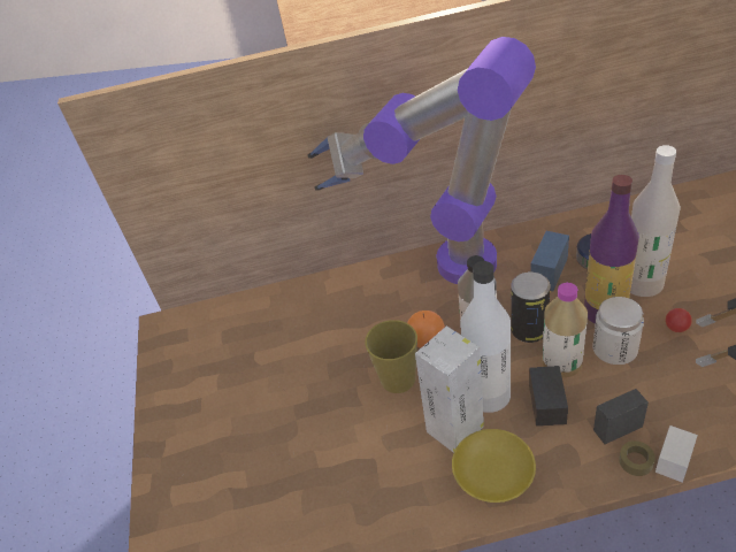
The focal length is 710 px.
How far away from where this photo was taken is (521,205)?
5.688 ft

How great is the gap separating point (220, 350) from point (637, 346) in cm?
76.4

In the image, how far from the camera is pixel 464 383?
105.1cm

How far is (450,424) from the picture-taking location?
109.7 centimetres

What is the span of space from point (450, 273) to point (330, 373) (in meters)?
0.31

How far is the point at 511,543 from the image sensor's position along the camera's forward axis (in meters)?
1.70

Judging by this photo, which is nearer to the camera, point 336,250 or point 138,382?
point 138,382

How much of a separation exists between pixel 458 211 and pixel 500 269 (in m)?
0.20

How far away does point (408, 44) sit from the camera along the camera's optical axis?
1394 millimetres

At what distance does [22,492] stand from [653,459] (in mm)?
1712

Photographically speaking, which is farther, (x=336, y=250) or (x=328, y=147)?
(x=336, y=250)

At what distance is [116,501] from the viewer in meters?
1.94

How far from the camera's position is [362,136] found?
133.9cm

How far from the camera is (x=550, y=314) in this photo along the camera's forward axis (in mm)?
1151

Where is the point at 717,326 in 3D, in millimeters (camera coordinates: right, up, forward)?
(616, -88, 1258)

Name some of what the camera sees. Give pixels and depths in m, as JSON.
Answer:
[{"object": "block", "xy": [547, 396], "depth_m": 1.148}, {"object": "jar", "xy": [618, 330], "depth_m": 1.167}, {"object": "bottle", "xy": [612, 250], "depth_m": 1.165}]

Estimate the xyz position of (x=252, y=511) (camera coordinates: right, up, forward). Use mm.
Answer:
(-183, -372, 1128)

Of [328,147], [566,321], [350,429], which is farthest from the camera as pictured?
[328,147]
